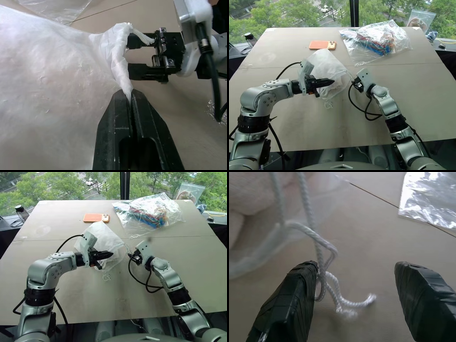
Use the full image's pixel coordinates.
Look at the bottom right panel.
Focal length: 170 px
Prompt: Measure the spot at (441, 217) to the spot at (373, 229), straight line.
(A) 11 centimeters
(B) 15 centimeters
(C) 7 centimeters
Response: C

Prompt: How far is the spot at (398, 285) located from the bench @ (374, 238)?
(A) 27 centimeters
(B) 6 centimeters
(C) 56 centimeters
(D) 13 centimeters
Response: B

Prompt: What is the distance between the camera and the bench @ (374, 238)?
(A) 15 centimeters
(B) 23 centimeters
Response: A

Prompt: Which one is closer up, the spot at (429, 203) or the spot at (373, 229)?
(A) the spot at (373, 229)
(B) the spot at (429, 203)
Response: A

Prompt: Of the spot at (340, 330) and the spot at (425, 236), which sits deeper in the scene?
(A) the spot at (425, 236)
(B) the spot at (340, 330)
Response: A

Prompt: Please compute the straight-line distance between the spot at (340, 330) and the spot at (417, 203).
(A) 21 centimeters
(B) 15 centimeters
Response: B

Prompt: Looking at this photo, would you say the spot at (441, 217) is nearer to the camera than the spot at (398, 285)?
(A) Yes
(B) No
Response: B

